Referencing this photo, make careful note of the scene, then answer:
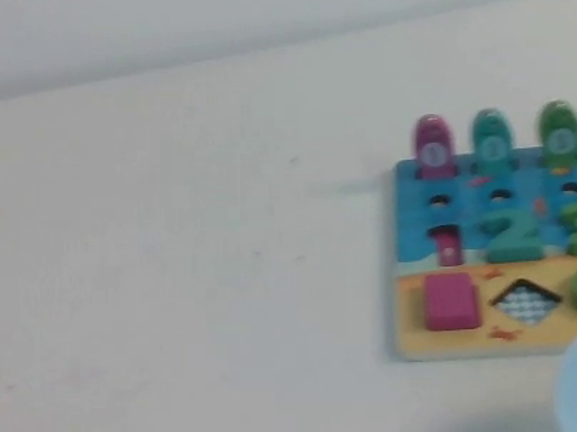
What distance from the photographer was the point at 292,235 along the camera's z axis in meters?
0.474

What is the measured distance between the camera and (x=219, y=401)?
36.4 centimetres

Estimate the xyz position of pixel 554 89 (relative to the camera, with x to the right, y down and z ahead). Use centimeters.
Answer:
(18.2, -8.7, 59.0)

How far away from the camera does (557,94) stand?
582 millimetres

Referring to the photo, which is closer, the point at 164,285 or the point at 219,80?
the point at 164,285

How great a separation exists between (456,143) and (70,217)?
0.242 meters

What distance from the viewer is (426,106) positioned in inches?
23.67

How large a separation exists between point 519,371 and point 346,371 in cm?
7.2

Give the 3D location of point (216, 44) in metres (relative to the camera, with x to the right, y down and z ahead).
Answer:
(-0.061, -0.146, 0.750)

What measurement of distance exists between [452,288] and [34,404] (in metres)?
0.189

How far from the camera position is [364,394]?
0.352m

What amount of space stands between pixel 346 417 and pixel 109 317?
14.7 centimetres

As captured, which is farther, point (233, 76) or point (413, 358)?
point (233, 76)

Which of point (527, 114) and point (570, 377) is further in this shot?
point (527, 114)

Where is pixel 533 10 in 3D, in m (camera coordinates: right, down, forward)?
(0.210, -0.177, 0.743)

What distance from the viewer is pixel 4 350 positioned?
425 mm

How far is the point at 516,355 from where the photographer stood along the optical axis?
1.171 feet

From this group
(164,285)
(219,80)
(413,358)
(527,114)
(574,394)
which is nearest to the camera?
(574,394)

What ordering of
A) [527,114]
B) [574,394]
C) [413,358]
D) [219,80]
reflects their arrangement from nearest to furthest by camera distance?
[574,394]
[413,358]
[527,114]
[219,80]

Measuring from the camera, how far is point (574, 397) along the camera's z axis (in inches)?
11.06

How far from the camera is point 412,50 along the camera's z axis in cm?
70.5

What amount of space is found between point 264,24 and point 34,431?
0.466m

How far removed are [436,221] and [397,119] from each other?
15.5 centimetres
